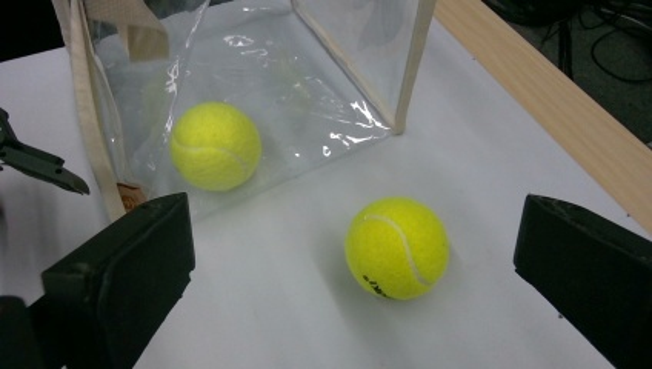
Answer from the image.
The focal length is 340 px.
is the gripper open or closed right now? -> it's open
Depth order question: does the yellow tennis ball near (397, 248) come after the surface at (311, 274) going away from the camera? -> nope
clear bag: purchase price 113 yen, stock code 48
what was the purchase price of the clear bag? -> 113 yen
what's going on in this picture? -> a gripper's dark jaws are over a white surface with one tennis ball out in the open and another in or behind a clear plastic bag.
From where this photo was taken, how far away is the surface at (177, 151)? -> 22.9 cm from the camera.
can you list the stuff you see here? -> two tennis balls, a clear bag with beige edging, dark gripper jaws, a white surface, a wooden edge and some dark cables.
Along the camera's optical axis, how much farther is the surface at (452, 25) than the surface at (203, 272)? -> Roughly 16.2 cm farther from the camera.
